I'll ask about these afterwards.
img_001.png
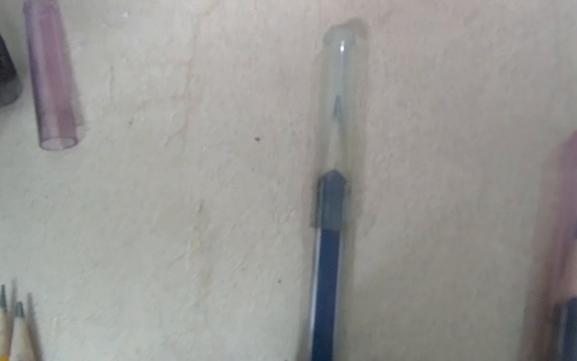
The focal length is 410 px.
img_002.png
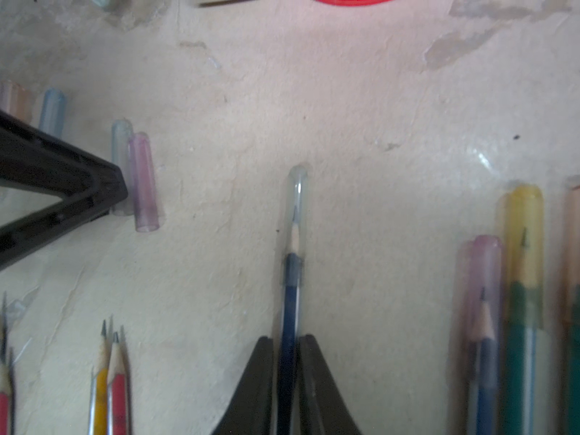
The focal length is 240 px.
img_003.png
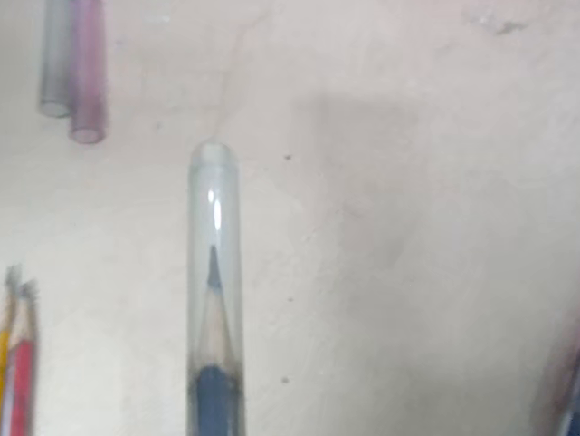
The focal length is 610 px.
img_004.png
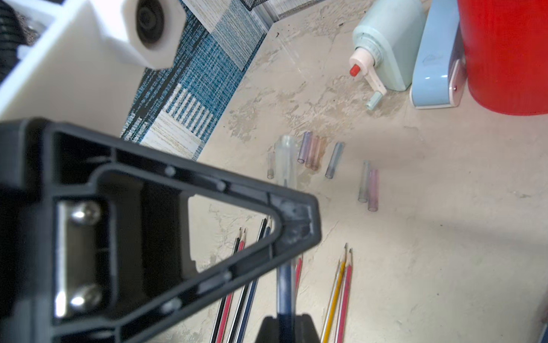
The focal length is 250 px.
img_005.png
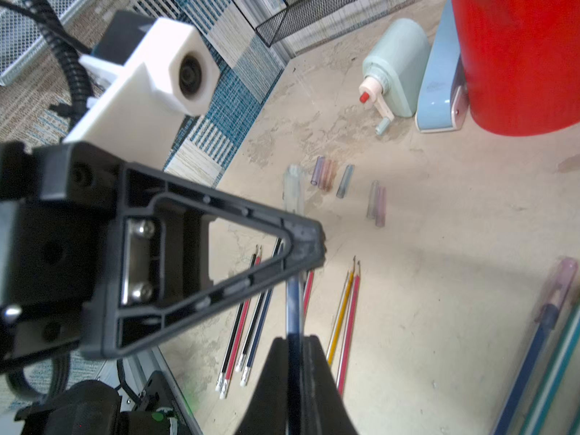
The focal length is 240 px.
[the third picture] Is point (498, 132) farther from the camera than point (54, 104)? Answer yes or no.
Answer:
no
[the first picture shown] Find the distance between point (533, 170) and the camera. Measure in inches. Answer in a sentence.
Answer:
The depth is 3.6 in.
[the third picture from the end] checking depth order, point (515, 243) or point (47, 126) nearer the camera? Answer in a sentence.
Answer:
The nearer one is point (515, 243).
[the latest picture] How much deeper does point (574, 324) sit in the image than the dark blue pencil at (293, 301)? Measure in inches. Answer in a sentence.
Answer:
Point (574, 324) is 2.0 in farther back.
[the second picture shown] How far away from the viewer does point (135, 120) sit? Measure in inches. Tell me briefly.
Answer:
5.2 in, roughly.
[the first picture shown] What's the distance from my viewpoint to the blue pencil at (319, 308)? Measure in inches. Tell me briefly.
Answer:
4.1 in.
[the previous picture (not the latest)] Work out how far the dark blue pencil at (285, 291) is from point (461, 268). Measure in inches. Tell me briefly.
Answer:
Approximately 6.8 in.
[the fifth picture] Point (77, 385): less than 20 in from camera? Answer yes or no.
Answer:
yes
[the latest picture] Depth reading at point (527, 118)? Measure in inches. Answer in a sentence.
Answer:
I'd estimate 8.4 in.
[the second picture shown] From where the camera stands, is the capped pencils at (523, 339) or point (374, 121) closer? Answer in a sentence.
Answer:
That's the capped pencils at (523, 339).
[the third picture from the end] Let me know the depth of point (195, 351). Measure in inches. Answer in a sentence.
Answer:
That's 6.1 in.
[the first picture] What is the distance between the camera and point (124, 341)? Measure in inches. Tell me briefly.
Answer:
Approximately 4.8 in.
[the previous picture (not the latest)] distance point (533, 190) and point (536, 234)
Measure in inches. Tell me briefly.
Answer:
Around 1.3 in, point to point.
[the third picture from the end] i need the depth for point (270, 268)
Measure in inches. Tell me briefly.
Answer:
6.2 in from the camera.
